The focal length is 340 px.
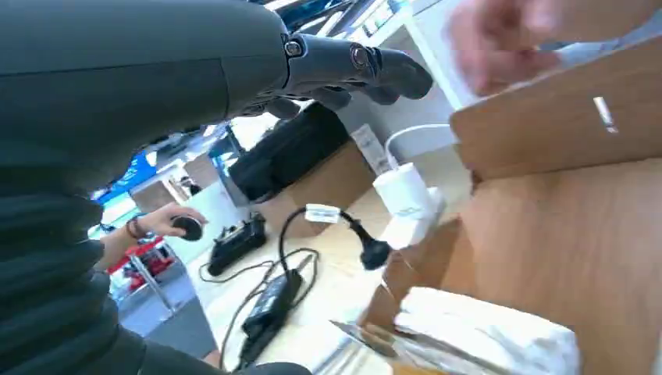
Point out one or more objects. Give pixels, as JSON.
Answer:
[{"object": "power adapter", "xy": [268, 305]}]

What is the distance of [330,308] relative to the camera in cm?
44.3

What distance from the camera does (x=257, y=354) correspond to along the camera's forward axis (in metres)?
0.42

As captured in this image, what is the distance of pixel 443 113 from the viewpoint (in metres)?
0.69

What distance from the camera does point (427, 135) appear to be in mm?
749

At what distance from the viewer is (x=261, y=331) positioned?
0.45 metres

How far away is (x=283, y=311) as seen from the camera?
18.68 inches

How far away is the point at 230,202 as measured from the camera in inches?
62.12

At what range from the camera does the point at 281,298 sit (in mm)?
492

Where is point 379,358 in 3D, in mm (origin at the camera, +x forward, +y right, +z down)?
(307, 40, 157)

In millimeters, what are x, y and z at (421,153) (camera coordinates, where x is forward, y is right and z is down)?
(790, 204, -84)
